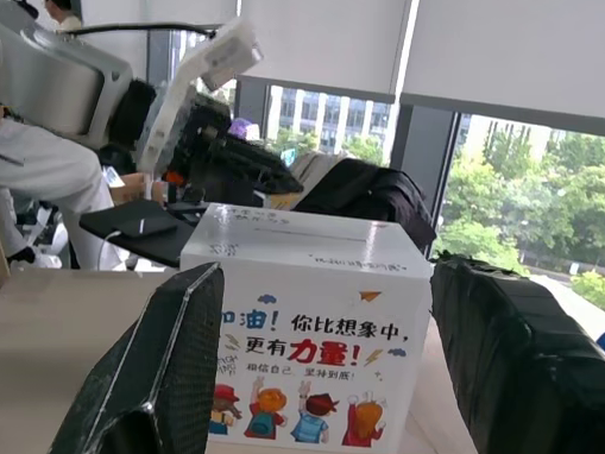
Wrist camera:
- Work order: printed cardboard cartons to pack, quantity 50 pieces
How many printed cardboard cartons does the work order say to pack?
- The work order says to pack 50 pieces.
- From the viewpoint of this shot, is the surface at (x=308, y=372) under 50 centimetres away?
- yes
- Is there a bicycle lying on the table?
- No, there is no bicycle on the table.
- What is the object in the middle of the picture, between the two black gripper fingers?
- A white box with cartoon children
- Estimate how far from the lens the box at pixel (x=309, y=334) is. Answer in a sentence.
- The camera is separated from the box at pixel (x=309, y=334) by 30.6 centimetres.
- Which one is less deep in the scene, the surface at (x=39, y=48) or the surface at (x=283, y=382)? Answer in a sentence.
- Of the surface at (x=283, y=382) and the surface at (x=39, y=48), the one nearer the lens is the surface at (x=39, y=48).
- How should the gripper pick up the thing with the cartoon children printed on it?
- Squeeze its sides gently and evenly
